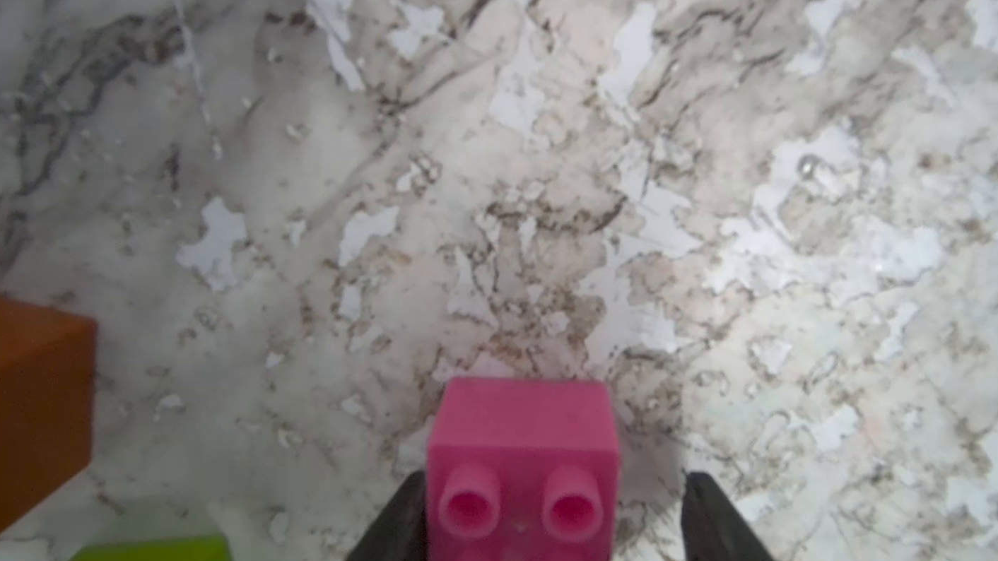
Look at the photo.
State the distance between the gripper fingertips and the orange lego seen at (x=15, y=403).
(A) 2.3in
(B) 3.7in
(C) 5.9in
B
